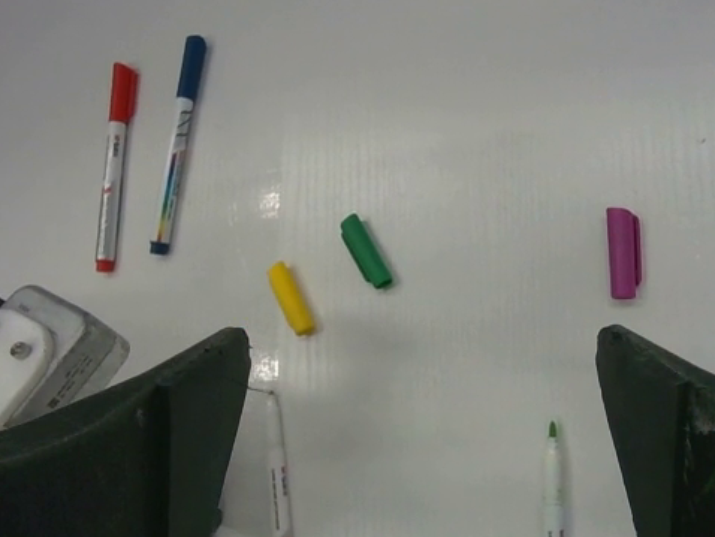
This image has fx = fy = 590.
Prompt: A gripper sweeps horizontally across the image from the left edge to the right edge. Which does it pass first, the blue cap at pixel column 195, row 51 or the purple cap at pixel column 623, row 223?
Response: the blue cap

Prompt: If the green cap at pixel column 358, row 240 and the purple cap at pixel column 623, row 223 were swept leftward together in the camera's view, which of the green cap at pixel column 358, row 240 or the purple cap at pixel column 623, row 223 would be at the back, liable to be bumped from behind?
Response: the purple cap

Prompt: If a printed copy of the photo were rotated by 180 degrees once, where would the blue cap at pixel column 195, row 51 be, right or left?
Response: right

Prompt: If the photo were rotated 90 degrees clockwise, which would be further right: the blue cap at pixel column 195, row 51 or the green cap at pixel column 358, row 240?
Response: the blue cap

